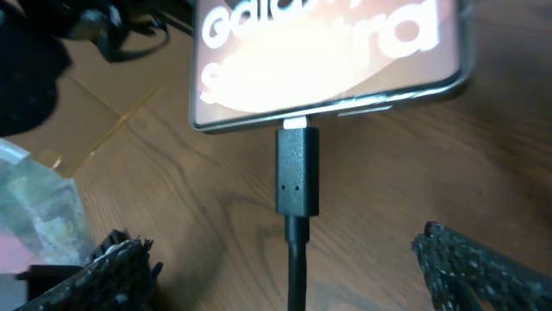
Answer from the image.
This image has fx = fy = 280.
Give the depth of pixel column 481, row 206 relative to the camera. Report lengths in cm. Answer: 27.7 centimetres.
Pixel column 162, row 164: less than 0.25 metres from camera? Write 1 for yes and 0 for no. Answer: 0
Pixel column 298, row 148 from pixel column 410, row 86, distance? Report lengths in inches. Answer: 1.1 inches.
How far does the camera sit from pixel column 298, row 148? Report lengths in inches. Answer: 2.8 inches.
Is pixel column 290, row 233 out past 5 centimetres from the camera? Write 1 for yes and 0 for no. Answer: 1
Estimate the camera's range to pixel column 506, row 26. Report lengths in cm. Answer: 38.4 centimetres.
